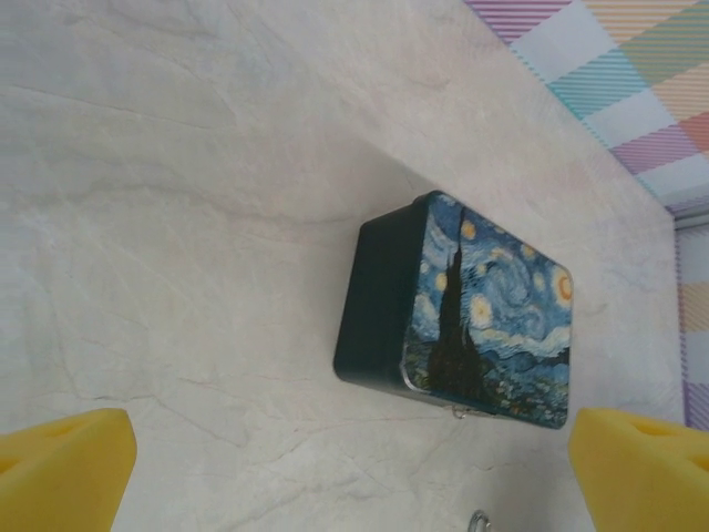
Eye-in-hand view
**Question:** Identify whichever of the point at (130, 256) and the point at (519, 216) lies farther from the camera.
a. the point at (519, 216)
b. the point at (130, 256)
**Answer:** a.

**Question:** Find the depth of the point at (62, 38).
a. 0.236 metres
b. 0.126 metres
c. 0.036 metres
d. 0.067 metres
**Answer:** a.

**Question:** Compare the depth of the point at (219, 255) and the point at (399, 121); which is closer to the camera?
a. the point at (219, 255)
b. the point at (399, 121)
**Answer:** a.

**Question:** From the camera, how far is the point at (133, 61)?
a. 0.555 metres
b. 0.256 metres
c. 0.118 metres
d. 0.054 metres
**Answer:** b.

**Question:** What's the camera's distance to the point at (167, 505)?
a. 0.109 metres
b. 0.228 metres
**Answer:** b.

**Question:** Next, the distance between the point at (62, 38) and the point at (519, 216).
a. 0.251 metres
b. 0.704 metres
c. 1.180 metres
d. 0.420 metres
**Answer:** d.

